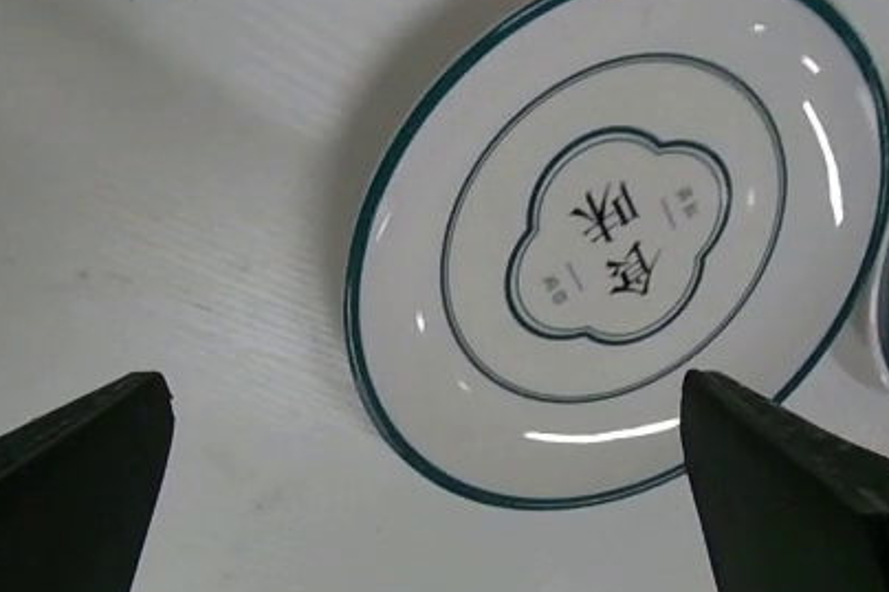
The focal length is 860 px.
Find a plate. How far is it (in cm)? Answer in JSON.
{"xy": [634, 194], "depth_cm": 25.8}
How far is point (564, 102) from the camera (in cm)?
23.5
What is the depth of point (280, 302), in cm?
24.0
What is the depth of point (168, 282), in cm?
22.7
